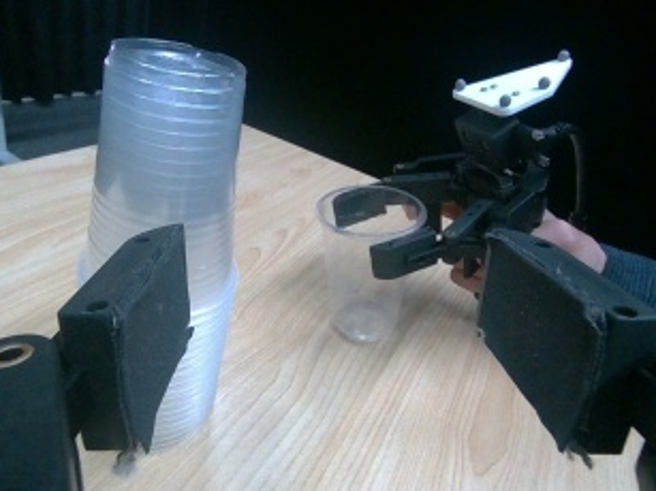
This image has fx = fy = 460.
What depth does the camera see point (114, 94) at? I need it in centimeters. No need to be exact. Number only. 15
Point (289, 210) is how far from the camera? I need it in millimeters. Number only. 491
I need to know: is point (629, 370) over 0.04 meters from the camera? yes
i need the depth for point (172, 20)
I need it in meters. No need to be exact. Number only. 1.35
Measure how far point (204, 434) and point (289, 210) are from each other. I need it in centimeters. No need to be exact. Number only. 29
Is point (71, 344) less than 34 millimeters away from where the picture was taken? no
